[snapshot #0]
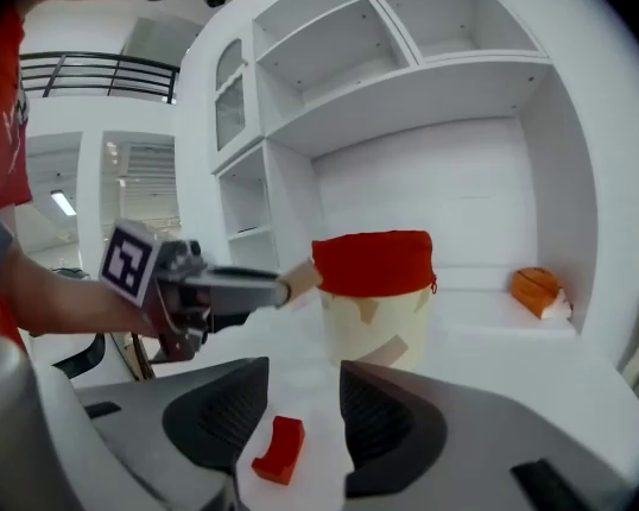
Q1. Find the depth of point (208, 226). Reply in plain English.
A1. Around 116.7 cm.

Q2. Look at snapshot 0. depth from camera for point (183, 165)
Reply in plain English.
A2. Close to 133.1 cm.

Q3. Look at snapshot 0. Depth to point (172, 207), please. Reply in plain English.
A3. Around 321.6 cm.

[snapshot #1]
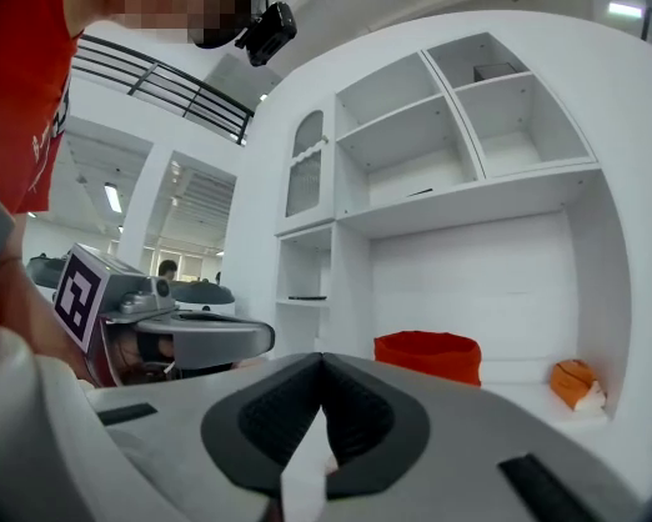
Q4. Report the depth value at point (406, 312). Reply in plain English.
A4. The depth is 59.1 cm.

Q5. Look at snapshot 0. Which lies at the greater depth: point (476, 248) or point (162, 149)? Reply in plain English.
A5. Point (162, 149) is farther.

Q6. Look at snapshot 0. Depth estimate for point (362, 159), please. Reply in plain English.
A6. I'd estimate 53.3 cm.

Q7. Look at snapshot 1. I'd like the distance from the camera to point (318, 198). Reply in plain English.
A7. Its depth is about 59.9 cm.

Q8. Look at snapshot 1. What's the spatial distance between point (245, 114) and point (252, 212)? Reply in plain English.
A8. Just about 208.5 cm.

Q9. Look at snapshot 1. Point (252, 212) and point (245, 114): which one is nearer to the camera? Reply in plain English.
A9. Point (252, 212).

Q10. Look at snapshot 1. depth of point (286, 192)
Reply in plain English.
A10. That's 71.7 cm.

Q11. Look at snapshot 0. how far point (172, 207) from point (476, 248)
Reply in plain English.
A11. Just about 472.8 cm.

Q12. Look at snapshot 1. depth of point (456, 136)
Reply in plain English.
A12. Approximately 43.5 cm.

